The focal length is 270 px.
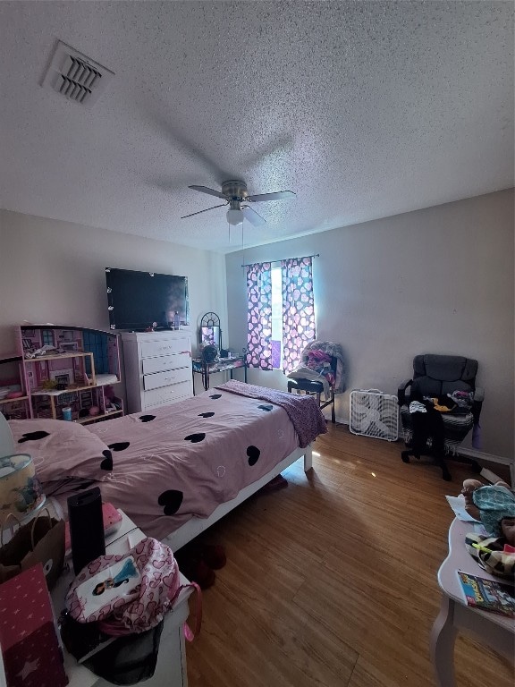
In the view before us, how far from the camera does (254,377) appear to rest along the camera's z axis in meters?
4.66

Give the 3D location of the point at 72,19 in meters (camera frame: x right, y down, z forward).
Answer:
(-0.68, -1.19, 1.00)

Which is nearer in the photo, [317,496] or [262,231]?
[317,496]

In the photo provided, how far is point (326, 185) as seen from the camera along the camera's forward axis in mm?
2350

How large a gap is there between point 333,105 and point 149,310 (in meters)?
2.93

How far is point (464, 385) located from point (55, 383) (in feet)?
13.4

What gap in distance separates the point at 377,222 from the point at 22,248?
3.84 m

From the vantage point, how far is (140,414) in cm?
226

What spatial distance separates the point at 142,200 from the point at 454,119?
241 centimetres

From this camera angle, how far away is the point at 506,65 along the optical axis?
4.11 feet

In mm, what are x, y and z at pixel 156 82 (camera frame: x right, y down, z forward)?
(-480, -1232, 1285)

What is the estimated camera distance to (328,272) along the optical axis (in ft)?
11.9

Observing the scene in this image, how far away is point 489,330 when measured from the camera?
262cm

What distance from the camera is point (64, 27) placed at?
1028mm

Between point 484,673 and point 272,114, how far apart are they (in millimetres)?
2801

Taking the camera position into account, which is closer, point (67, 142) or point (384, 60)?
point (384, 60)

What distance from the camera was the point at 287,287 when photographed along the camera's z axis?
13.0ft

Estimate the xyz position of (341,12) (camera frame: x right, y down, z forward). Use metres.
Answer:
(0.31, -1.23, 1.01)

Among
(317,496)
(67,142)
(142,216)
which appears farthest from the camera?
(142,216)

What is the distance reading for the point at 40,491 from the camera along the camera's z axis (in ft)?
3.52

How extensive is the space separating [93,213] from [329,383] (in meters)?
3.21

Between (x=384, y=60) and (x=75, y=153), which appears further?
(x=75, y=153)

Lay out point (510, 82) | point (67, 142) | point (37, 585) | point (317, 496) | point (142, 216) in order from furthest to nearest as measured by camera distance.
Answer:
point (142, 216) > point (317, 496) > point (67, 142) > point (510, 82) > point (37, 585)
